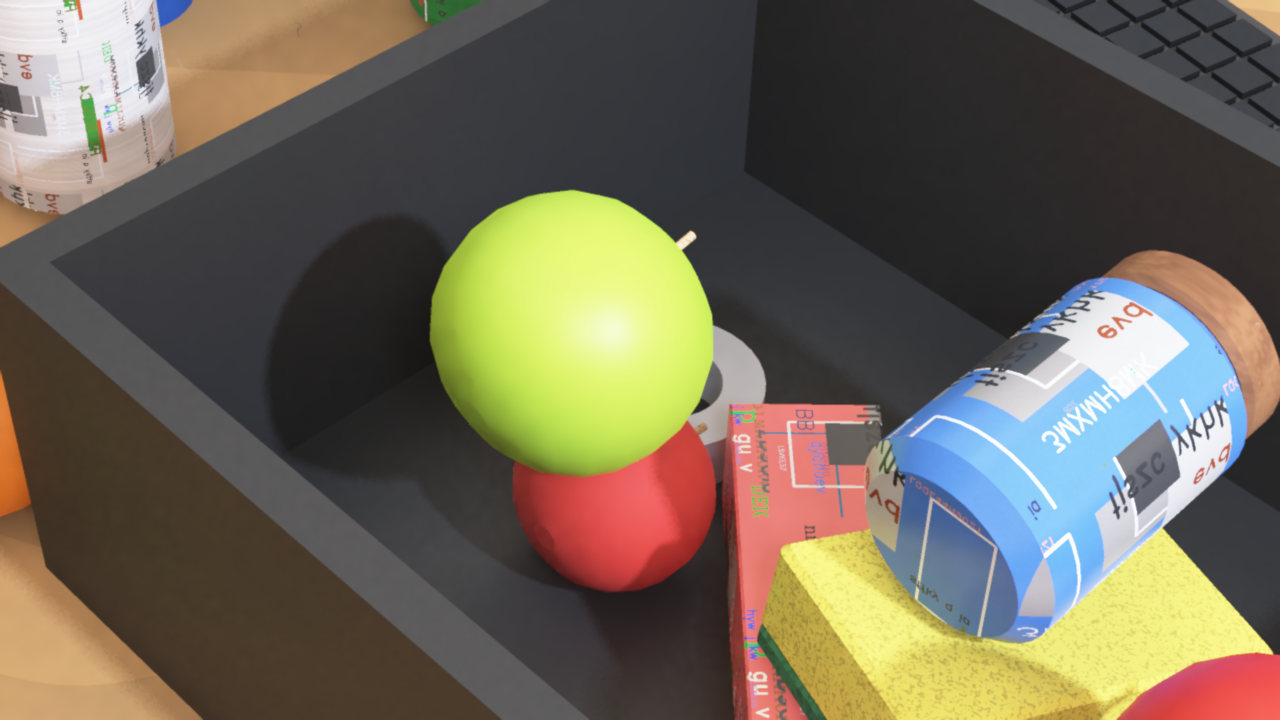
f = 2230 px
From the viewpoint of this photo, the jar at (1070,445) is five hundred twenty-one millimetres away.
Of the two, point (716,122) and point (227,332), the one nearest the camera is point (227,332).
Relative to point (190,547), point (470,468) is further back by one hundred twenty-seven millimetres.
